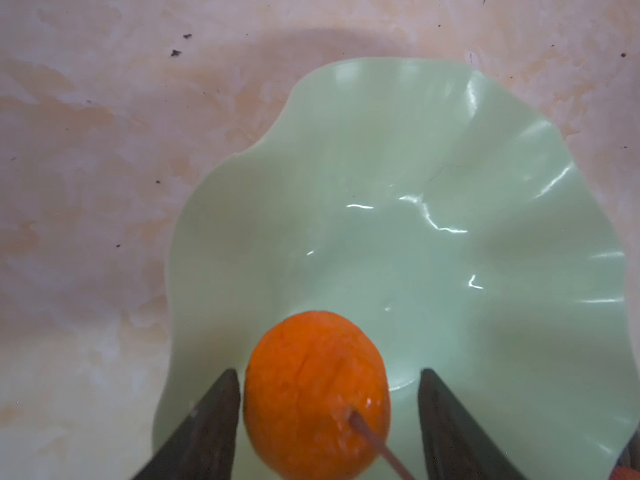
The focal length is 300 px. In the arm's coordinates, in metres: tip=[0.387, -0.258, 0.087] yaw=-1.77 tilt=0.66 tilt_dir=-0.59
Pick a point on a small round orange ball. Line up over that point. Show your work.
Small round orange ball: pixel (315, 393)
Going straight down, the gripper lands at: (325, 388)
Error right in the picture ≈ -0.006 m
Error up in the picture ≈ 0.004 m
Picture right, in the arm's axes = (cos(yaw), sin(yaw)) = (cos(-1.77), sin(-1.77)) = (-0.198, -0.980)
Picture up, in the arm's axes = (-sin(yaw), cos(yaw)) = (0.980, -0.198)
Move = error right · picture right + error up · picture up = -0.006 · (-0.198, -0.980) + 0.004 · (0.980, -0.198) = (0.005, 0.005) m
New position = tip + move = (0.387, -0.258) + (0.005, 0.005) = (0.392, -0.253) m
Distance to move = √(0.005² + 0.005²) = 0.007 m
Lined up before the move (within 0.02 m)? 0.007 < 0.02, so yes
